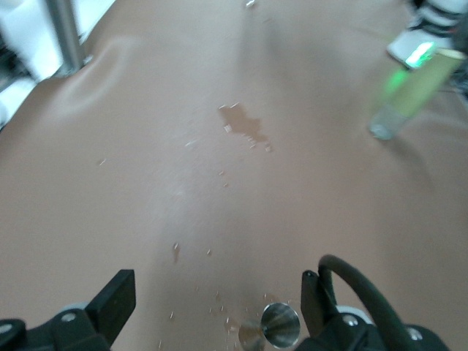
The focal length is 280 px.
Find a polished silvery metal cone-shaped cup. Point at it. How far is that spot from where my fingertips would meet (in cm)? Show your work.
Where the fingertips would meet: at (218, 285), depth ≈ 16.4 cm
Polished silvery metal cone-shaped cup: at (280, 323), depth ≈ 33.1 cm
Ahead = object depth − fingertip depth = 33.1 − 16.4 = 16.7 cm
Right of the fingertips ≈ 6.2 cm
Down from the fingertips ≈ 10.8 cm
Straight-line distance = √(ahead² + right² + down²) = √(16.7² + 6.2² + 10.8²) = 20.8 cm
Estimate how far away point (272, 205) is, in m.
0.551
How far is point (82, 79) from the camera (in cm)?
62.1
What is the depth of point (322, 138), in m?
0.699
